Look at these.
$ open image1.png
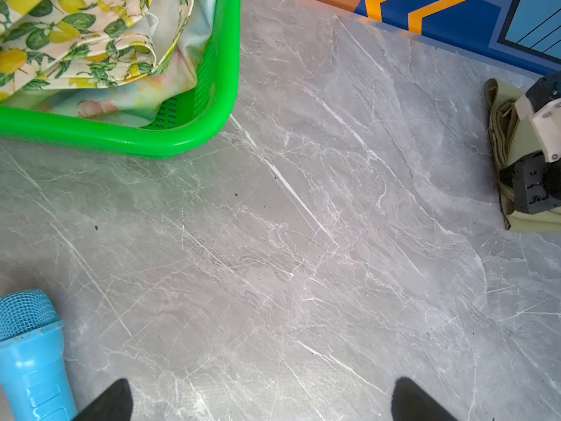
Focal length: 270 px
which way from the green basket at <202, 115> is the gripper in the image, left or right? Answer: Right.
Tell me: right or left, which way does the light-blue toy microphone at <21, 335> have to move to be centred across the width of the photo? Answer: Right.
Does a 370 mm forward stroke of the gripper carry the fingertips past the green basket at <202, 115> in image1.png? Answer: Yes.
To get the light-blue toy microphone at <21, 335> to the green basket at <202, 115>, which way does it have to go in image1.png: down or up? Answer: Up.
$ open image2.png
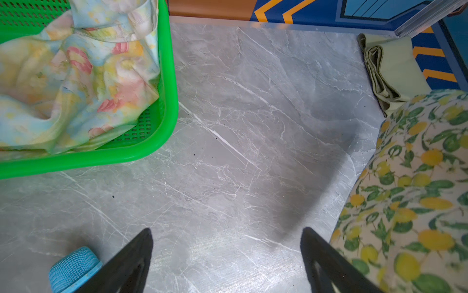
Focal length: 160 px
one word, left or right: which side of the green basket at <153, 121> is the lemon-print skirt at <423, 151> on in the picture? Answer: Right.
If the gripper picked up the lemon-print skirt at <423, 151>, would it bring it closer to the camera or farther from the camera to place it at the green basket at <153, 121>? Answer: Farther.
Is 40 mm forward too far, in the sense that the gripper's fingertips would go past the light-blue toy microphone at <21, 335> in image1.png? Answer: No.
